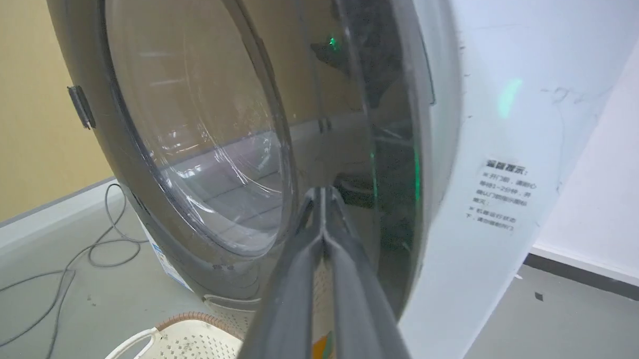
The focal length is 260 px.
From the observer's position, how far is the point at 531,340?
0.549 m

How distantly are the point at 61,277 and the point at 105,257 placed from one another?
0.346 ft

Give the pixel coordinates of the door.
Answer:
(193,124)

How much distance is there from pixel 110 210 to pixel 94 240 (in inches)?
6.03

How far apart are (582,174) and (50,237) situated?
1441mm

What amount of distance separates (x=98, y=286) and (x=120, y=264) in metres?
0.075

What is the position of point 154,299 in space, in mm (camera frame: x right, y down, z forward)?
(-393, 287, 604)

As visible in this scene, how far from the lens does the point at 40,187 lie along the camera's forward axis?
794 millimetres

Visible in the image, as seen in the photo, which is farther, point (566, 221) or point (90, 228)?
point (90, 228)

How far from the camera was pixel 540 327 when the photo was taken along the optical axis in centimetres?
57.5

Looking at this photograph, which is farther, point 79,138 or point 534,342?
point 79,138

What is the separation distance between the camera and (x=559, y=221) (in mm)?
616

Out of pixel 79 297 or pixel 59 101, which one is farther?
pixel 59 101

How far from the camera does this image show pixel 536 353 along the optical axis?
1.723ft

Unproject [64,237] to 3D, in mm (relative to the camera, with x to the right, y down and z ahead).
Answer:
(-785, 178, 763)

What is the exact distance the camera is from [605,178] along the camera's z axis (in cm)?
53.8

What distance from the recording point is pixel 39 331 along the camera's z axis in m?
0.517

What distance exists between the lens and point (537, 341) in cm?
54.7
